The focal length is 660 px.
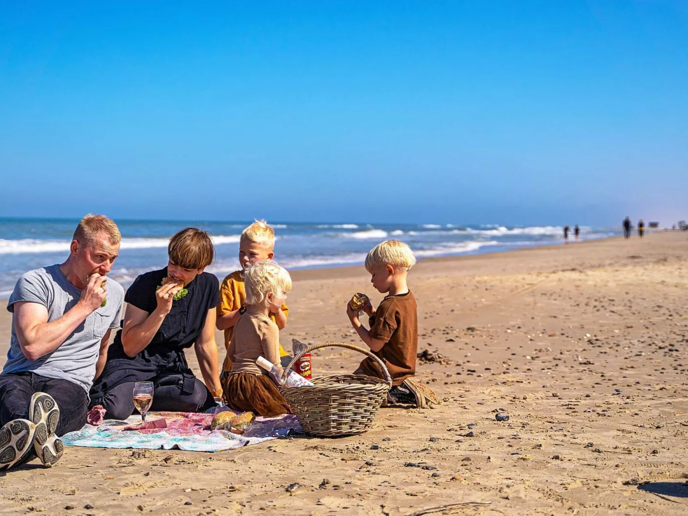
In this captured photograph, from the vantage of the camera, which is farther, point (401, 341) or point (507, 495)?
point (401, 341)

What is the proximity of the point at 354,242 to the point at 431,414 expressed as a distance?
41064 mm

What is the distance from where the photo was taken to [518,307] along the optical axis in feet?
40.1

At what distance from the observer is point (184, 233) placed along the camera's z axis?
537 cm

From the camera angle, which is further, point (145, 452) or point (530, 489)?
point (145, 452)

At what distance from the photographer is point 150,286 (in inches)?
214

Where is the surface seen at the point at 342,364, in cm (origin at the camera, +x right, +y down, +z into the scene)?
(-2, 131, 809)

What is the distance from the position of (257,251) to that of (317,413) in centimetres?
191

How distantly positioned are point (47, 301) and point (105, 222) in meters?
0.69

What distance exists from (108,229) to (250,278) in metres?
1.19

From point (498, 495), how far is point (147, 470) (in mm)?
2210

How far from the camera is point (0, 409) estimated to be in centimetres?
441

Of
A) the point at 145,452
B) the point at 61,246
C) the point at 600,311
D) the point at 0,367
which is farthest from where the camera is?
the point at 61,246

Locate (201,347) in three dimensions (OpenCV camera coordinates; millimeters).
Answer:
(-1279, 802, 5875)

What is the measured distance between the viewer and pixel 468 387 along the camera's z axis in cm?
676

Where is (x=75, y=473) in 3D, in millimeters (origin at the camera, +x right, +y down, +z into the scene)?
(-1705, 1372, 4160)

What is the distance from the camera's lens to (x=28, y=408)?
416 centimetres

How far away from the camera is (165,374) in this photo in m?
5.78

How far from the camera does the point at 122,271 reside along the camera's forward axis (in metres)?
18.7

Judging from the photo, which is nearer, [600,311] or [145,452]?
[145,452]

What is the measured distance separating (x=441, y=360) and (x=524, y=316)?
365 centimetres

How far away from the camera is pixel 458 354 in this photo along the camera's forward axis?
854 cm

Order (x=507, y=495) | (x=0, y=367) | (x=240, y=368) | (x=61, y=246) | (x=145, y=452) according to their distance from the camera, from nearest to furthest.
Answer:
(x=507, y=495)
(x=145, y=452)
(x=240, y=368)
(x=0, y=367)
(x=61, y=246)
